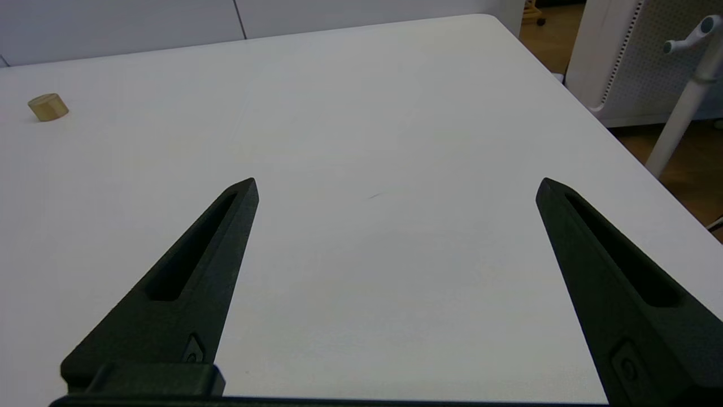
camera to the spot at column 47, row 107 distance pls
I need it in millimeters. 474 mm
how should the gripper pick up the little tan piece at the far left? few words Close gently around its sides
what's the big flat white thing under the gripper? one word Table
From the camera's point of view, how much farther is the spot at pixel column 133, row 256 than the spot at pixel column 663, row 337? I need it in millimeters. 250 mm
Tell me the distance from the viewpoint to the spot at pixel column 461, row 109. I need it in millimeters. 430 mm
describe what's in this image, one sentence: Two dark gripper fingers reach over a mostly empty white tabletop with a small tan block near the left edge, and a wooden-looking floor and white equipment show at the upper right.
